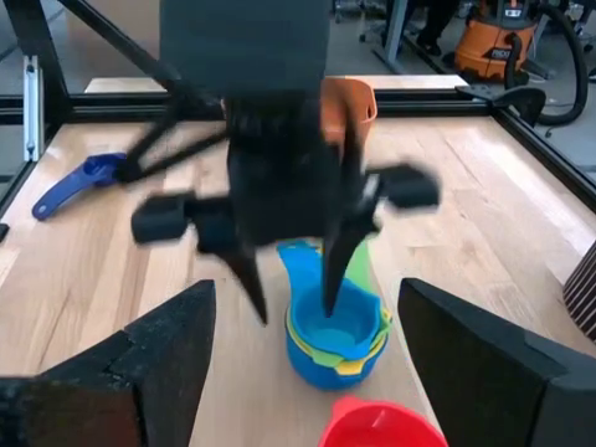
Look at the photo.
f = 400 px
Which of the two, the spot at (x=471, y=322) or the spot at (x=8, y=243), is further from the camera? Reply in plain English.

Of the spot at (x=471, y=322) and the spot at (x=8, y=243), the one sitting further away is the spot at (x=8, y=243).

If you measured straight from the spot at (x=559, y=353) to the spot at (x=497, y=211) with a ruler, what would you get? Reply in plain English.

The distance of the spot at (x=559, y=353) from the spot at (x=497, y=211) is about 0.485 m.

Estimate how far from the lens the spot at (x=91, y=355) is. Reply in plain English.

The spot at (x=91, y=355) lies at roughly 0.062 m from the camera.

Estimate depth: the spot at (x=497, y=211). Reply in plain English.

The photo places the spot at (x=497, y=211) at a depth of 0.509 m.

Which one is closer to the lens, the spot at (x=49, y=299) or the spot at (x=559, y=353), in this image? Reply in plain English.

Of the two, the spot at (x=49, y=299) and the spot at (x=559, y=353), the one nearest the camera is the spot at (x=559, y=353).

What's the depth of the spot at (x=50, y=247) in this frame? Reply in plain English.

The spot at (x=50, y=247) is at a depth of 0.410 m.

